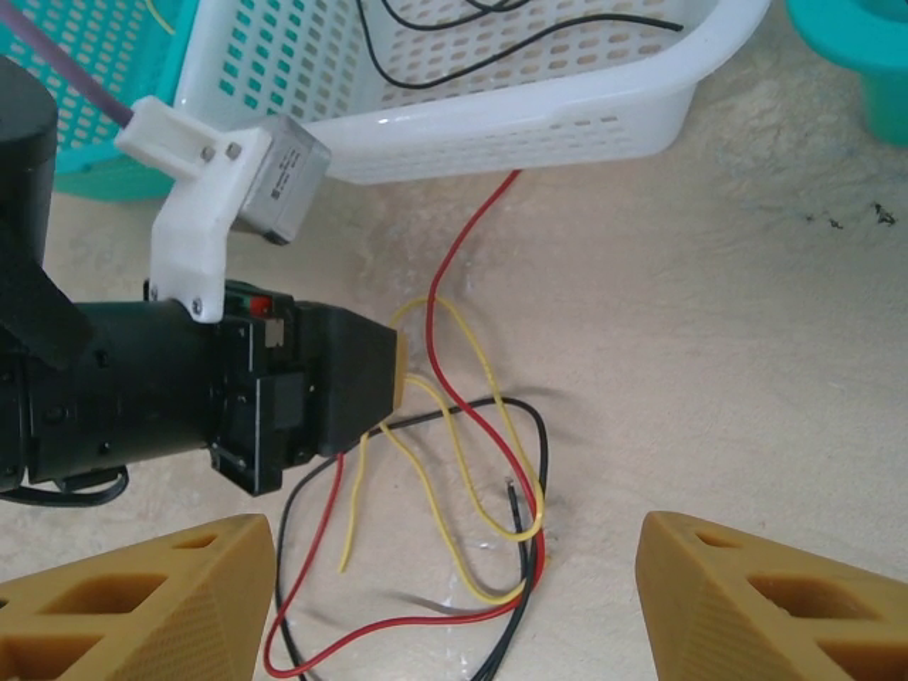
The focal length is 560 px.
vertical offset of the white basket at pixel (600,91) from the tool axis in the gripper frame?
63 mm up

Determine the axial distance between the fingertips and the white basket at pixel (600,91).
123 mm

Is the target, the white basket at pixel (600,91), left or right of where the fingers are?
right

